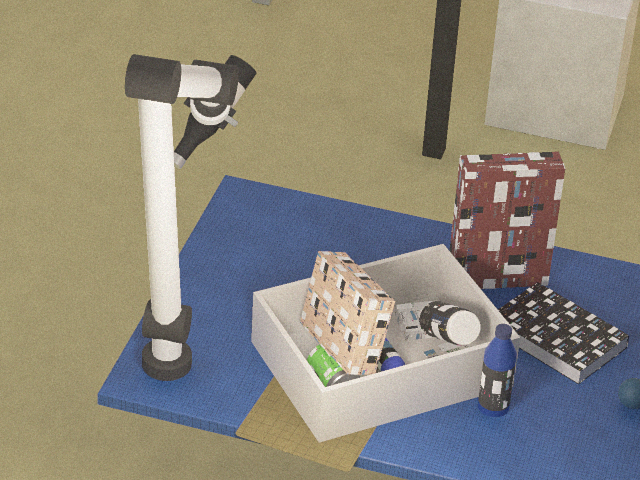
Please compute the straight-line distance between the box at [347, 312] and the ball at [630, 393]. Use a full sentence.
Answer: The distance from the box at [347, 312] to the ball at [630, 393] is 0.54 m.
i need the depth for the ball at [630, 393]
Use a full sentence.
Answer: The camera is separated from the ball at [630, 393] by 3.78 m.
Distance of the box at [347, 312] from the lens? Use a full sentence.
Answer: The range from the camera to the box at [347, 312] is 3.71 m.
